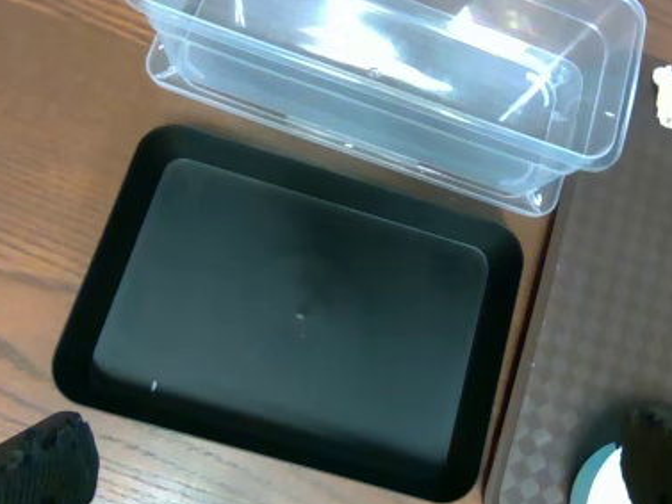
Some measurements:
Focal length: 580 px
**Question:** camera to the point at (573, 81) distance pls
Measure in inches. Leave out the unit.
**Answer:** 17.1

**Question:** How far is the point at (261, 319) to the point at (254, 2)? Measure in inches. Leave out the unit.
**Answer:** 9.7

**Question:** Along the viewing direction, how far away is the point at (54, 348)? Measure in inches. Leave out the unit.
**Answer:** 15.1

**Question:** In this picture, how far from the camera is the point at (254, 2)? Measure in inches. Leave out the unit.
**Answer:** 17.6

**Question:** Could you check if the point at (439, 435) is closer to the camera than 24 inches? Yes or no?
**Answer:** yes

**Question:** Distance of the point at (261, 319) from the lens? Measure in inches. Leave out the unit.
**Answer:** 15.7

